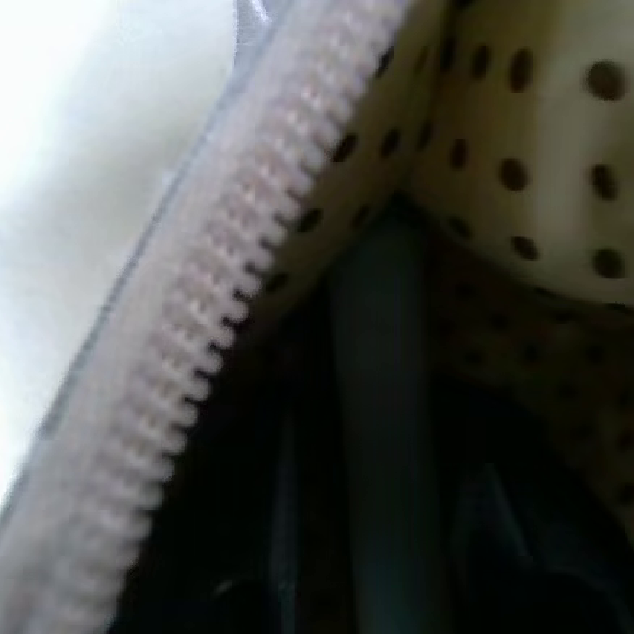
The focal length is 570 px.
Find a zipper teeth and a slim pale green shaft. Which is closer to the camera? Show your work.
Zipper teeth: at (233, 290), depth ≈ 5.1 cm
Slim pale green shaft: at (384, 436), depth ≈ 8.0 cm
Depths: 5.1 < 8.0
Answer: zipper teeth
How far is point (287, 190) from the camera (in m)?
0.051
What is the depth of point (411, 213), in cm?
8.0
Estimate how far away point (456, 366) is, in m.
0.090
